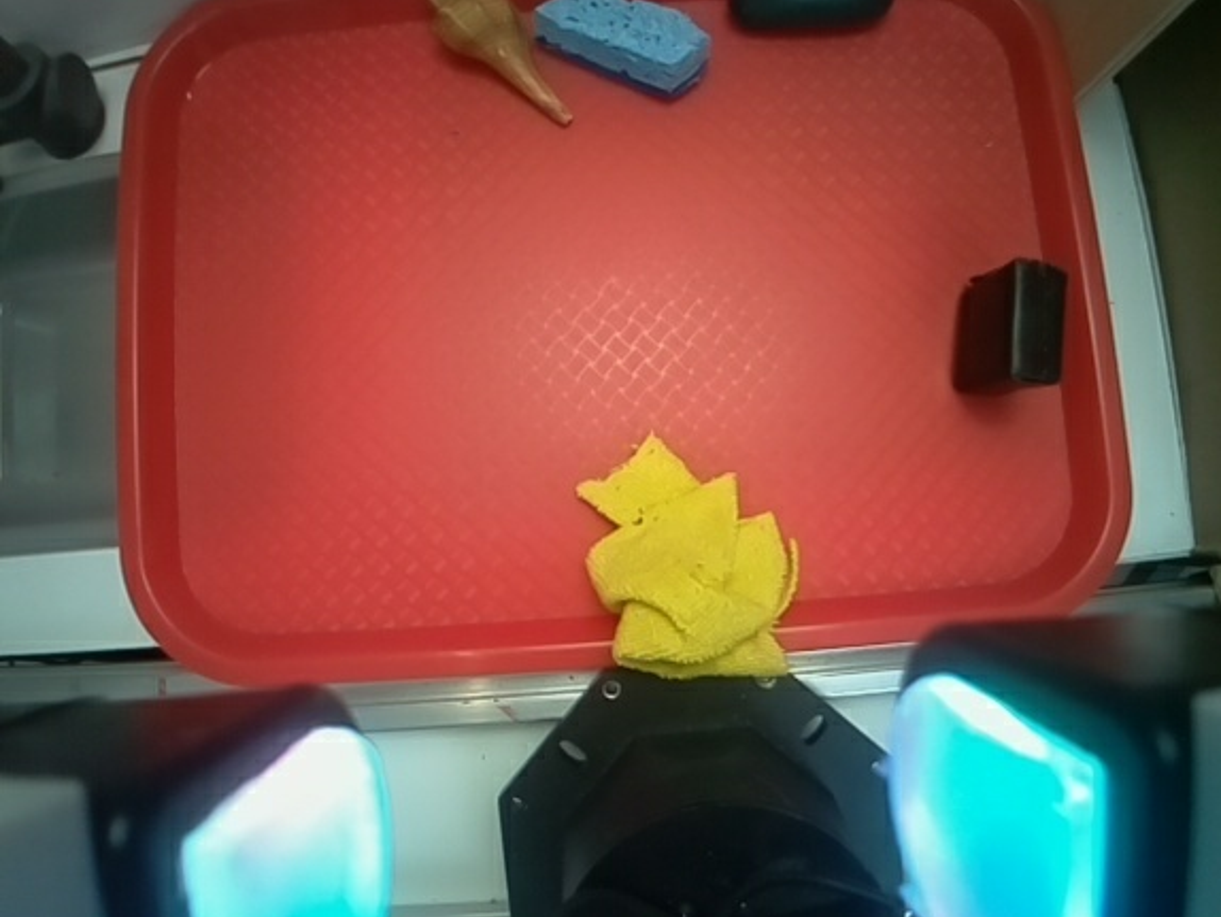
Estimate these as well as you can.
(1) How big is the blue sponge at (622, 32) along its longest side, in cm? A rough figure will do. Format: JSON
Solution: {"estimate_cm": 8}
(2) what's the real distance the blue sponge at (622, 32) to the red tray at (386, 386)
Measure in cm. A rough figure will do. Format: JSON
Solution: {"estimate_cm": 19}
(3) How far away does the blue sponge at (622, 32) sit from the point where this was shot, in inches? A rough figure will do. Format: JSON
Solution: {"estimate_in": 12}
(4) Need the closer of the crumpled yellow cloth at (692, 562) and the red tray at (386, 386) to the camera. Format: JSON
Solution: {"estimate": "crumpled yellow cloth"}
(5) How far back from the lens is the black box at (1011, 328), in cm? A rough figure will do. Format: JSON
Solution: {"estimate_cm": 27}
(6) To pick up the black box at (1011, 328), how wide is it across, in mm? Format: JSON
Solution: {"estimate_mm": 43}
